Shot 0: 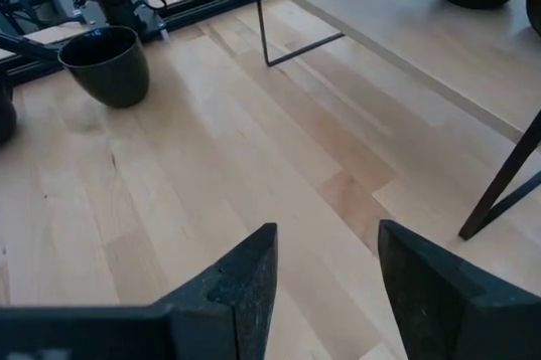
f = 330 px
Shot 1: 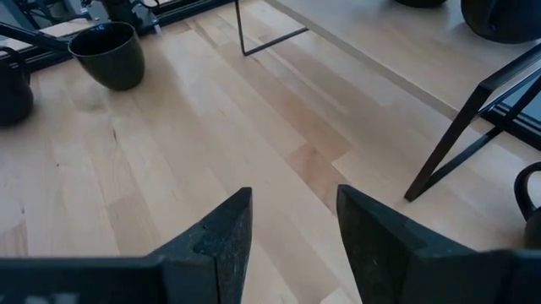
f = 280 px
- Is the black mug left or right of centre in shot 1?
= left
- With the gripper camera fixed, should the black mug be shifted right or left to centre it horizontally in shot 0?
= right
